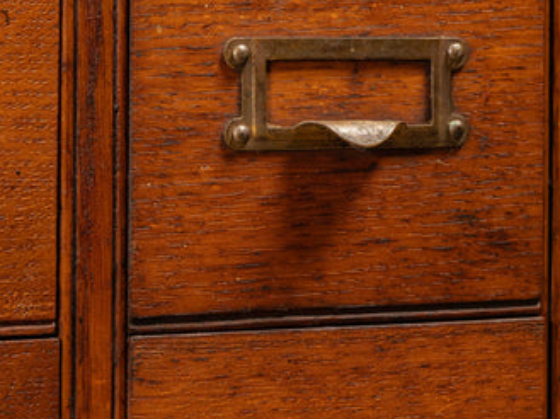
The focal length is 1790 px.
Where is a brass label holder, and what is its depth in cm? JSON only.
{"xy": [344, 130], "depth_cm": 58.4}
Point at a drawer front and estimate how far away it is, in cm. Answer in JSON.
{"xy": [332, 191], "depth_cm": 60.3}
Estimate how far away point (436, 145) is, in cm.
60.5
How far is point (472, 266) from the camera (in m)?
0.616
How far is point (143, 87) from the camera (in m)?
0.588
